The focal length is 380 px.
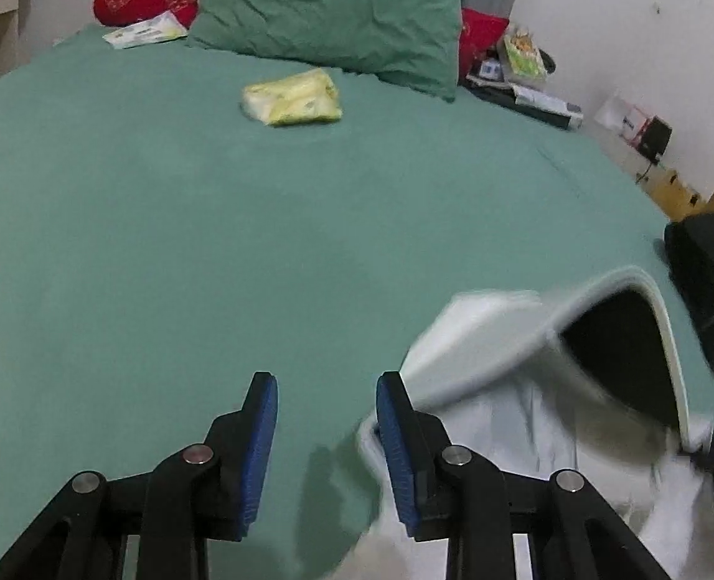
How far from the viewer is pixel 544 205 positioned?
457 millimetres

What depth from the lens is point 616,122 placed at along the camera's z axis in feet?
5.125

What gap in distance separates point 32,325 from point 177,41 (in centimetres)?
84.3

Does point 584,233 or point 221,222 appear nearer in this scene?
point 221,222

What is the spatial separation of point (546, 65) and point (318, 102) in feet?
3.271

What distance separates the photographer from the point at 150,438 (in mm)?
147

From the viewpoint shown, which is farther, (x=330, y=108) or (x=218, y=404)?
(x=330, y=108)

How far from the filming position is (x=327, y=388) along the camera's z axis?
0.195 m

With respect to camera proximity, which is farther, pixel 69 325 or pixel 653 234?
pixel 653 234

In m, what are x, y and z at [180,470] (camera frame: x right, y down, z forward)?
(-0.037, 0.039, 0.069)

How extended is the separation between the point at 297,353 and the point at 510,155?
1.711ft

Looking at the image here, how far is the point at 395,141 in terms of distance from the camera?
462mm

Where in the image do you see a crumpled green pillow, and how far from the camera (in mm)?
(331,10), 628 mm

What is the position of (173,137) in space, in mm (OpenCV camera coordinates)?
(-187, -158, 341)

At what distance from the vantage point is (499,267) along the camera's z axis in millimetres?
318

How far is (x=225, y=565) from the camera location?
4.69 inches

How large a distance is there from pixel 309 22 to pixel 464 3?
92.3 cm

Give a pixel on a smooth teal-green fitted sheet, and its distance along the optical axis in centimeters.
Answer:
(113,224), 23.5 centimeters

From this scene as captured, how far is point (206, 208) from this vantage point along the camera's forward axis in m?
0.273
